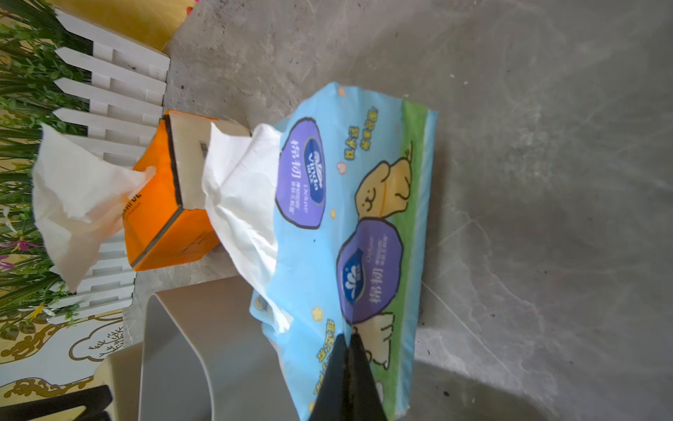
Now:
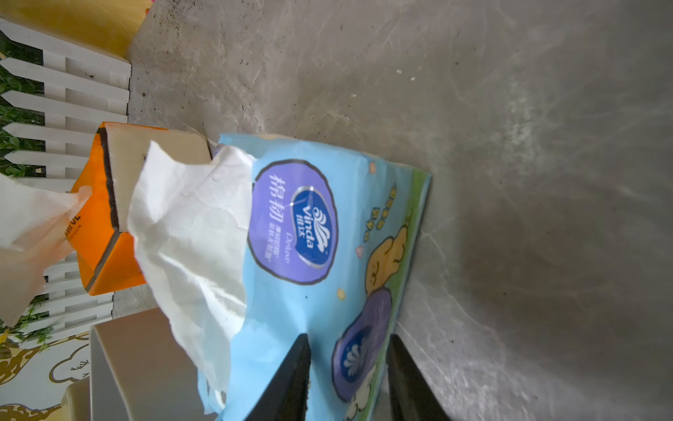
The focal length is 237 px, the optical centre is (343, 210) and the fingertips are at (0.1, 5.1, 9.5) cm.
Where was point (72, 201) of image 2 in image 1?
[140, 179]
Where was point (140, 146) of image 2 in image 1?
[197, 132]
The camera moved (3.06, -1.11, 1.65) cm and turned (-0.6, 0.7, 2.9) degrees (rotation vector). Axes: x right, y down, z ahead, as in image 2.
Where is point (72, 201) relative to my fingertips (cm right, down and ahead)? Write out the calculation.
Same point in image 1: (140, 179)
Lens distortion: small
With the camera's turn undone = (140, 179) rotated by (0.6, -0.7, -2.9) degrees = (133, 187)
Disparity in x = 133 − 72 = 61 px
Pixels from centre = 133 − 343 = -210 px
Depth = (focal length × move right − pixels from centre × move ahead) ÷ disparity = (237 × 3.06 − (-210) × 1.65) ÷ 61 = (725.22 − (-346.5)) ÷ 61 = 1071.72 ÷ 61 = 17.6 cm
Right of the camera = (x − centre x) × depth ÷ focal length = (72 − 343) × 17.6 ÷ 237 = -20.1 cm
Down from the camera = (y − centre y) × depth ÷ focal length = (201 − 210) × 17.6 ÷ 237 = -0.7 cm
From the fingertips = (right, down, depth) − fingertips = (-20.1, -0.7, 17.6) − (0.1, 5.1, 9.5) = (-20.2, -5.8, 8.1) cm
Would the fingertips close on that exact spot? no
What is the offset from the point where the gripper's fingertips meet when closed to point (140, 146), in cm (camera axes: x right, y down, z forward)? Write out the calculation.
Same point in image 1: (197, 132)
Lens distortion: small
With the camera's turn undone = (197, 132) rotated by (0.6, -0.7, -2.9) degrees = (189, 136)
Disparity in x = 189 − 140 = 49 px
Pixels from centre = 189 − 343 = -154 px
Depth = (focal length × move right − pixels from centre × move ahead) ÷ disparity = (237 × 3.06 − (-154) × 1.65) ÷ 49 = (725.22 − (-254.1)) ÷ 49 = 979.32 ÷ 49 = 20.0 cm
Right of the camera ≈ -17.2 cm
Down from the camera ≈ -5.1 cm
From the fingertips = (right, down, depth) − fingertips = (-17.2, -5.1, 20.0) − (0.1, 5.1, 9.5) = (-17.3, -10.2, 10.5) cm
Would the fingertips close on that exact spot? no
